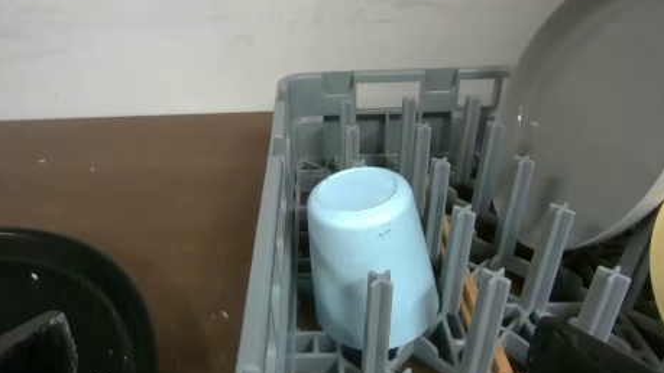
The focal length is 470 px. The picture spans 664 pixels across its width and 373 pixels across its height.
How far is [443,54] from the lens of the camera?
1.962 feet

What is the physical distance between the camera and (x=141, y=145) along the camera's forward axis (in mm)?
545

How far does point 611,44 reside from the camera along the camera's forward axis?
32.9 centimetres

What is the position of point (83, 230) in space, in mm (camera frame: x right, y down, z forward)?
(-221, 39, 402)

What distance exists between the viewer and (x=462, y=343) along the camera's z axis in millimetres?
283

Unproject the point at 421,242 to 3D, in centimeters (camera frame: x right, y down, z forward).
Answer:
(5.0, 3.1, 27.0)

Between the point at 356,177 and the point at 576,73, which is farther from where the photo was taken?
the point at 576,73

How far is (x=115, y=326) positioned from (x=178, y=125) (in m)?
0.338

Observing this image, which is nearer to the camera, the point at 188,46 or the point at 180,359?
the point at 180,359

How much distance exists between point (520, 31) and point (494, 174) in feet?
0.948

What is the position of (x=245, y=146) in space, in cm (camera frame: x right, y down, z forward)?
(-10.1, -4.7, 53.8)

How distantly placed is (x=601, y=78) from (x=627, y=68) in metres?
0.021

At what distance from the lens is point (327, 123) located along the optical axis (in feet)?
1.512

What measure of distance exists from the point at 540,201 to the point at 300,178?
0.202 metres

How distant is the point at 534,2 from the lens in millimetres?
569

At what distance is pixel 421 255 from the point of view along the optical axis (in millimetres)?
269

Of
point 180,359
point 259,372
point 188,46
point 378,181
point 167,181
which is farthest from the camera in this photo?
point 188,46

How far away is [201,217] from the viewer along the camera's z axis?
41.9cm

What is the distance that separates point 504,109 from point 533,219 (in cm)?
10.0

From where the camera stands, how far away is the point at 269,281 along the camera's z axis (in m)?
0.208

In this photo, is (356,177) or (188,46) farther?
(188,46)

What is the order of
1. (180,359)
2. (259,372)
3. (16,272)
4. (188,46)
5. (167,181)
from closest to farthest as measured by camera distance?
(259,372)
(180,359)
(16,272)
(167,181)
(188,46)

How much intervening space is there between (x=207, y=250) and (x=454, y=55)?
40.1 centimetres
